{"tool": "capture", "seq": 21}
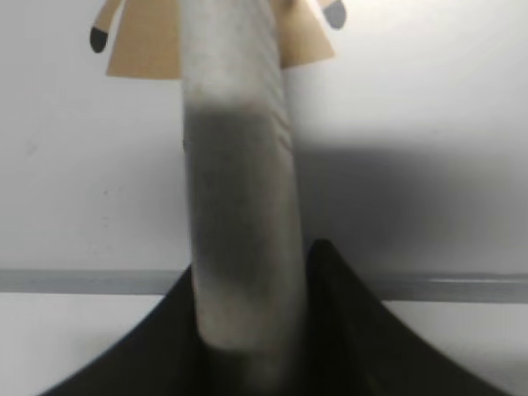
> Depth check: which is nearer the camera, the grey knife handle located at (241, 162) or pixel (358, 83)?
grey knife handle located at (241, 162)
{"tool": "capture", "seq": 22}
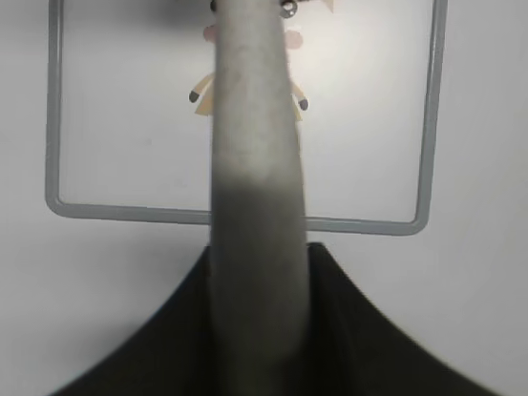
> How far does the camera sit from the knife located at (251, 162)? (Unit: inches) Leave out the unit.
3.5
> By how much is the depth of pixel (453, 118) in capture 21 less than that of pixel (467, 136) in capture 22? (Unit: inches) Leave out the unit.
6.5
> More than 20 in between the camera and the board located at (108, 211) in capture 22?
No
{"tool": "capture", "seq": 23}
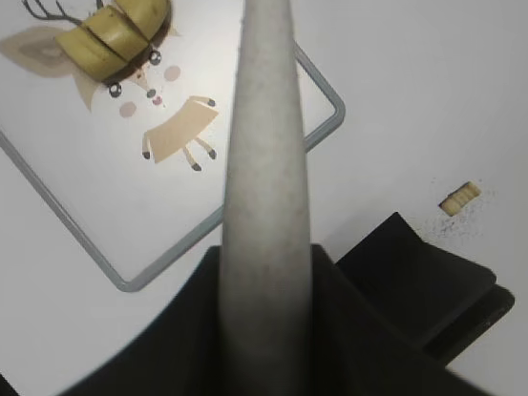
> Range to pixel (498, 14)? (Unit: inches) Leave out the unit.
13.7
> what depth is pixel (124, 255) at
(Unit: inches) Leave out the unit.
14.4
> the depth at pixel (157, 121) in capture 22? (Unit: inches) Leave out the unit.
10.7
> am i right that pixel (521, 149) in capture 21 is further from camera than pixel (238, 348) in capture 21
Yes
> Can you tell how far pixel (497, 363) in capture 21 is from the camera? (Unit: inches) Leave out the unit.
5.1
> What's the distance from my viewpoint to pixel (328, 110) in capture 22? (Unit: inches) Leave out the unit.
10.7
